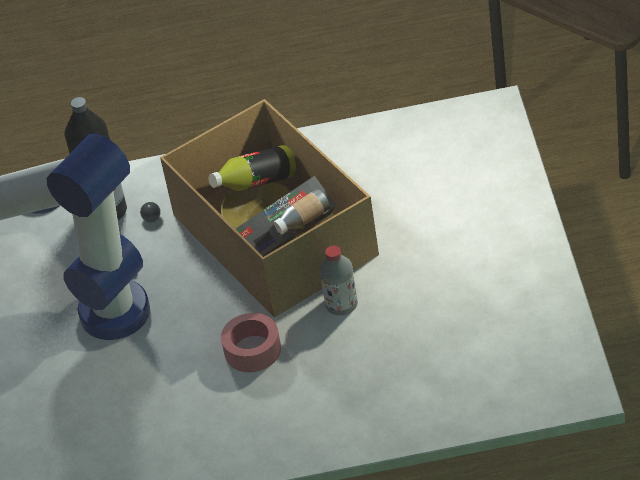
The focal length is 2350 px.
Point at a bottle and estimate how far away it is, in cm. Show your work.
Position in the image: (255, 169)
Edges: (248, 154), (256, 186)
Apparent size = √((256 − 248)² + (186 − 154)²) = 33 px
Physical size ≈ 6.8 cm
Distance from the camera = focal length × physical size / apparent size = 2350 × 6.8 / 33 = 484.2 cm
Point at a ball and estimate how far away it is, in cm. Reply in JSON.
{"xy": [150, 212], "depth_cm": 489.6}
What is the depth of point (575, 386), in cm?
448.4
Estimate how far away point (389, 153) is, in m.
4.99
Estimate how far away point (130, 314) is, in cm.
470.3
